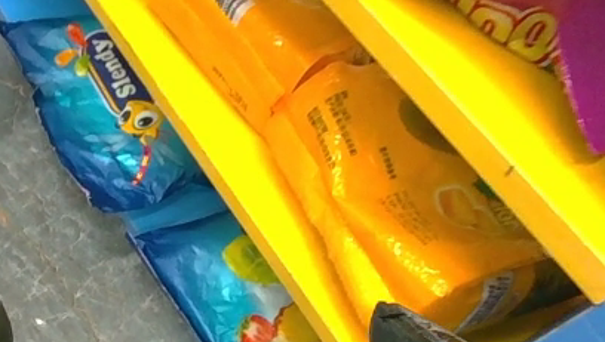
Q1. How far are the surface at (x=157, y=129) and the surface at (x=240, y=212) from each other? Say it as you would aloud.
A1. six inches

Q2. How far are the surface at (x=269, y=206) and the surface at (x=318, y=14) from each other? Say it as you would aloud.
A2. four inches

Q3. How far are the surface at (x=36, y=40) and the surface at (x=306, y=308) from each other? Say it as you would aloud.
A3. thirteen inches

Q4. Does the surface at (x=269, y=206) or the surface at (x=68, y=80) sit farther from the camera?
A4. the surface at (x=68, y=80)

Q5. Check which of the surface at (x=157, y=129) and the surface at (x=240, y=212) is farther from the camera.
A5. the surface at (x=157, y=129)

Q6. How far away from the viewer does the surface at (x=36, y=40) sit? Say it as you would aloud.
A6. nineteen inches

